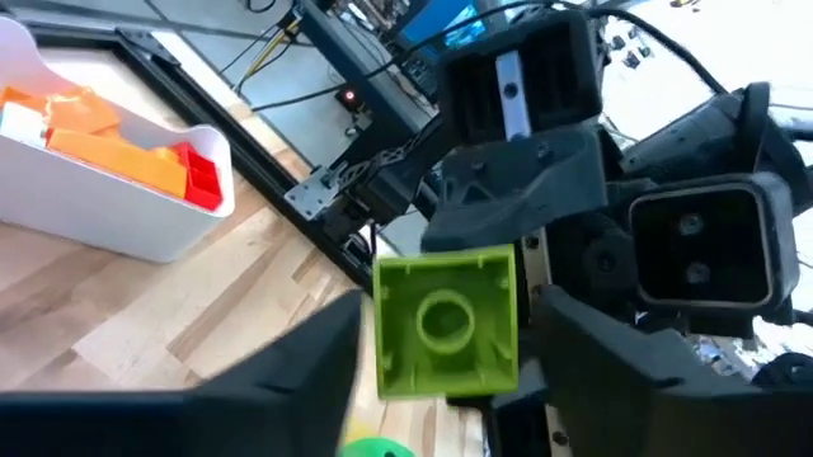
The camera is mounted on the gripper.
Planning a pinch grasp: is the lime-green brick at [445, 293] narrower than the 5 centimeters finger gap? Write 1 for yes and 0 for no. 1
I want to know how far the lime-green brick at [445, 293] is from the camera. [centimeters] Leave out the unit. 10.3
